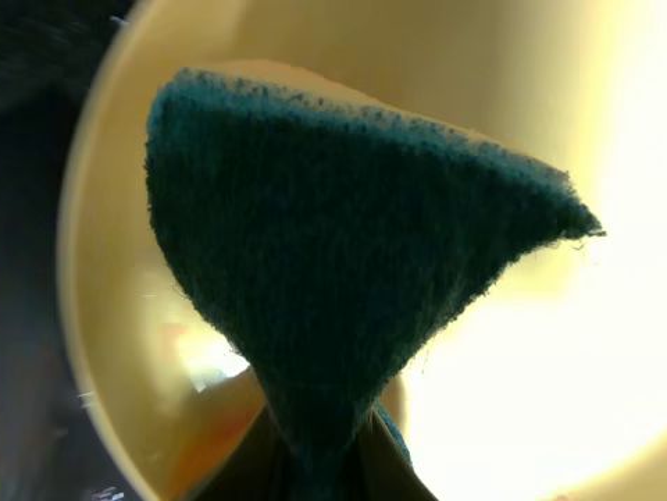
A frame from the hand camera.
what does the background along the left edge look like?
dark, blurry, with a few shiny glints
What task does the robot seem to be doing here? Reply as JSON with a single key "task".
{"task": "wiping a plate or dish"}
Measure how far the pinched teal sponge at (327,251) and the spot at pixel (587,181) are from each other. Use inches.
3.3 in
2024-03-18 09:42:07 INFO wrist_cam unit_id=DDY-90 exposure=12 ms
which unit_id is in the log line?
The unit_id in the log line is DDY-90.
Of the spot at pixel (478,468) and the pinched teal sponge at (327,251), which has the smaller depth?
the pinched teal sponge at (327,251)
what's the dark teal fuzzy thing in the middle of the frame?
a cloth or sponge
